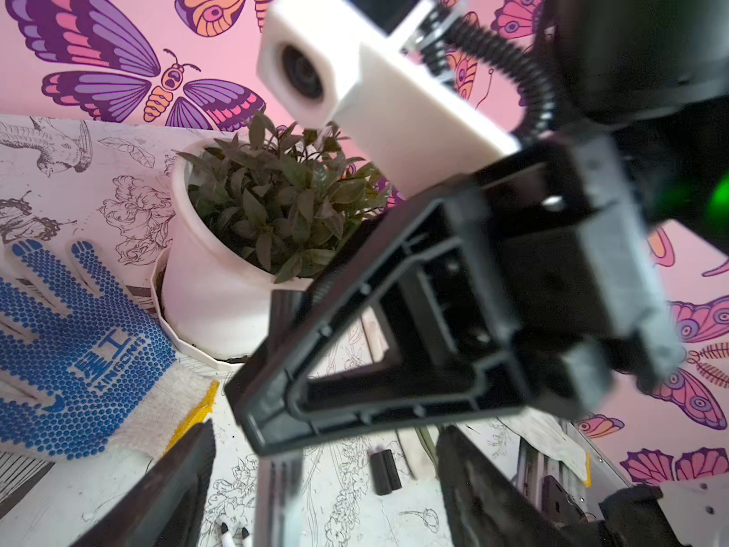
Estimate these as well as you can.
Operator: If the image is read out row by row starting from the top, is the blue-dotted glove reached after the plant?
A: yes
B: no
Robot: A
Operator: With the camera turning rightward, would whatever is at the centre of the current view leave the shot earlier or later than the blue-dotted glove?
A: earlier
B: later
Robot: B
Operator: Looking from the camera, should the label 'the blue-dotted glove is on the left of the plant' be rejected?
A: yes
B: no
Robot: B
